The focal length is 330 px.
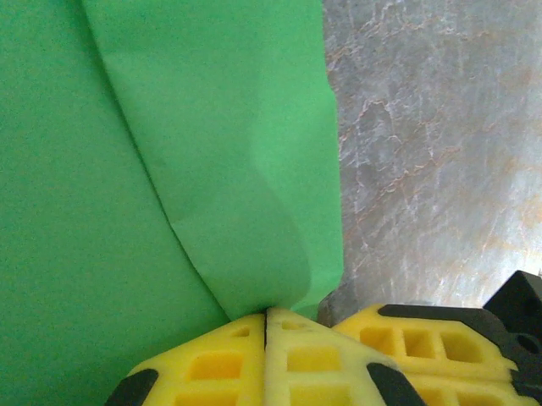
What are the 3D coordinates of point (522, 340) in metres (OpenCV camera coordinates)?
(0.081, 0.044, 0.105)

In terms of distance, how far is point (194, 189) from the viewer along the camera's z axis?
0.245 ft

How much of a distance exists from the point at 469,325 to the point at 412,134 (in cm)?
7.8

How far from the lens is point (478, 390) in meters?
0.086

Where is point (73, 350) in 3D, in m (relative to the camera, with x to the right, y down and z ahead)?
(-0.038, 0.029, 0.064)

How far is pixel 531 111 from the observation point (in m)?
0.279

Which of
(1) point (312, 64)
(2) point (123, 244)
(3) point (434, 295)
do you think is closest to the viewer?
(2) point (123, 244)

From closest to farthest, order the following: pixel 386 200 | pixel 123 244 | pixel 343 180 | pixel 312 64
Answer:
1. pixel 123 244
2. pixel 312 64
3. pixel 343 180
4. pixel 386 200

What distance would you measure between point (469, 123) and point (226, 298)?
0.174 metres

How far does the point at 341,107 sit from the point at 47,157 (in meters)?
0.082

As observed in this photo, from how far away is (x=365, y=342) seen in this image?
11.2 centimetres

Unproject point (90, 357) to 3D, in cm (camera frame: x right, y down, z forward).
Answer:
(-3.6, 3.1, 6.6)

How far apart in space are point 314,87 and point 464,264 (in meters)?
0.199

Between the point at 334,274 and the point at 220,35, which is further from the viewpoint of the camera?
the point at 334,274

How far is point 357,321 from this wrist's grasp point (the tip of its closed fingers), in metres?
0.035

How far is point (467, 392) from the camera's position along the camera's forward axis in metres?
0.086

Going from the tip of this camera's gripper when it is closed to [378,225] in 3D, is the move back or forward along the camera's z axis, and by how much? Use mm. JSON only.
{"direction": "forward", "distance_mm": 43}

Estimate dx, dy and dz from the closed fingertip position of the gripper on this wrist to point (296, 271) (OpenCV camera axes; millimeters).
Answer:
(8, -14, 7)

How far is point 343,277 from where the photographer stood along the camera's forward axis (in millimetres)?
126

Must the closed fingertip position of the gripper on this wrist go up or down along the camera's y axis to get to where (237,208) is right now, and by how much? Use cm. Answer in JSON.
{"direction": "up", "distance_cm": 3.4}

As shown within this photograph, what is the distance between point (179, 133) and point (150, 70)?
13 millimetres

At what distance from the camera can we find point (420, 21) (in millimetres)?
129

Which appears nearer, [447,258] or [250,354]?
[250,354]

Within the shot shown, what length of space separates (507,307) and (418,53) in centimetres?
10.5

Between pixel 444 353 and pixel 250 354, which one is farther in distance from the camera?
pixel 444 353

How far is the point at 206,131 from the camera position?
7.4 cm

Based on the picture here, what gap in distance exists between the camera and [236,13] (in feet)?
0.240
